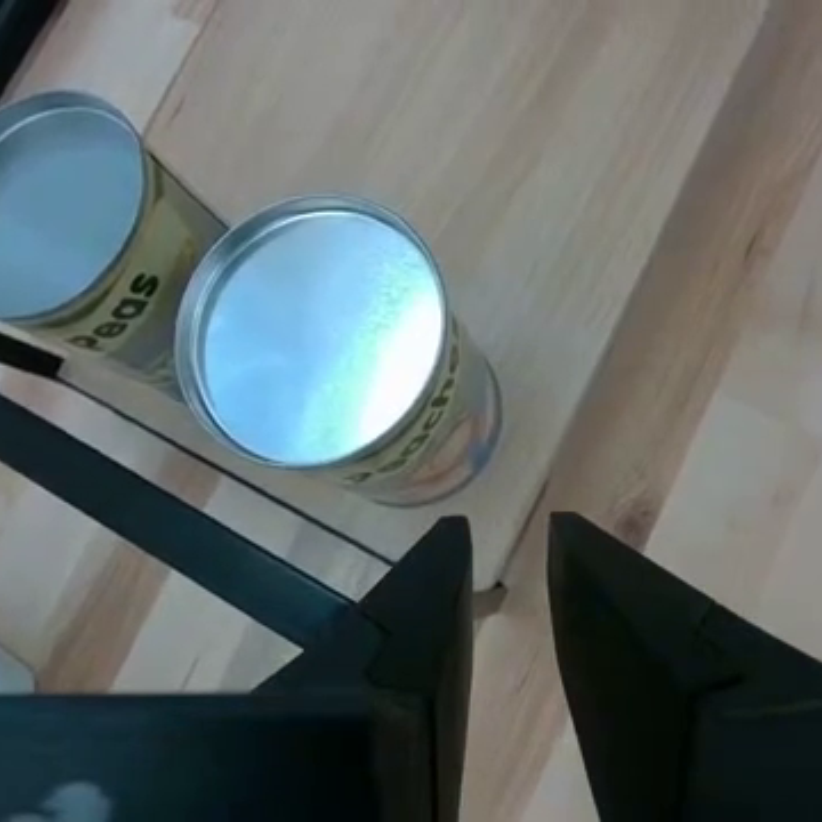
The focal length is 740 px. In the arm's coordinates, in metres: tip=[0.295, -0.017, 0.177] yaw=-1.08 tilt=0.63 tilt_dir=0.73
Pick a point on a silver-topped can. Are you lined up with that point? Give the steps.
Silver-topped can: pixel (336, 384)
Where the gripper would land if it went straight down: (550, 589)
Error right in the image: about -0.043 m
Error up in the image: about 0.042 m
Image right, in the arm's axes = (cos(yaw), sin(yaw)) = (cos(-1.08), sin(-1.08)) = (0.471, -0.882)
Image up, in the arm's axes = (-sin(yaw), cos(yaw)) = (0.882, 0.471)
Move = error right * image right + error up * image up = -0.043 * (0.471, -0.882) + 0.042 * (0.882, 0.471) = (0.017, 0.058) m
Target = tip + move = (0.295, -0.017) + (0.017, 0.058) = (0.312, 0.041) m
Distance to move = sqrt(0.017^2 + 0.058^2) = 0.060 m
Lined up (within 0.02 m)? 0.060 >= 0.02, so no
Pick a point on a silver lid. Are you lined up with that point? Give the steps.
Silver lid: pixel (44, 174)
Where the gripper would land if it went straight down: (550, 589)
Error right in the image: about -0.132 m
Error up in the image: about 0.110 m
Image right, in the arm's axes = (cos(yaw), sin(yaw)) = (cos(-1.08), sin(-1.08)) = (0.471, -0.882)
Image up, in the arm's axes = (-sin(yaw), cos(yaw)) = (0.882, 0.471)
Move = error right * image right + error up * image up = -0.132 * (0.471, -0.882) + 0.110 * (0.882, 0.471) = (0.035, 0.168) m
Target = tip + move = (0.295, -0.017) + (0.035, 0.168) = (0.330, 0.151) m
Distance to move = sqrt(0.035^2 + 0.168^2) = 0.172 m
Lined up (within 0.02 m)? 0.172 >= 0.02, so no
